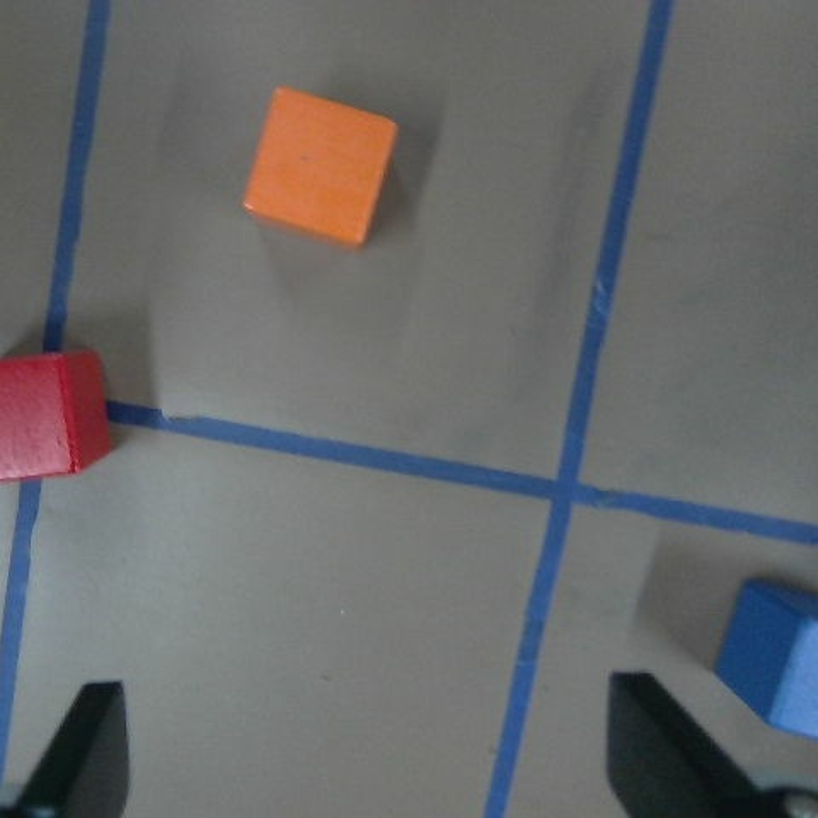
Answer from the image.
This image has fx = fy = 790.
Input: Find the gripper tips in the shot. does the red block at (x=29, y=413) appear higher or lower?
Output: Higher
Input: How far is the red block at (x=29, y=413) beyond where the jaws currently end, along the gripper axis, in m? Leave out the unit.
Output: 0.167
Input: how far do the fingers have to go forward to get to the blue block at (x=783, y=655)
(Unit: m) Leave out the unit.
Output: 0.168
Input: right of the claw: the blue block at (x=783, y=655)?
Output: Yes
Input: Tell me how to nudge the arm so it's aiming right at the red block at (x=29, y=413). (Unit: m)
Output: 0.124 to the left, then 0.038 up
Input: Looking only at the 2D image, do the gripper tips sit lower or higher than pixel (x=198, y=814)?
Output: Higher
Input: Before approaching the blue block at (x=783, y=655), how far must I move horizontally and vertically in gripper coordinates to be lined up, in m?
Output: 0.190 to the right, then 0.065 down
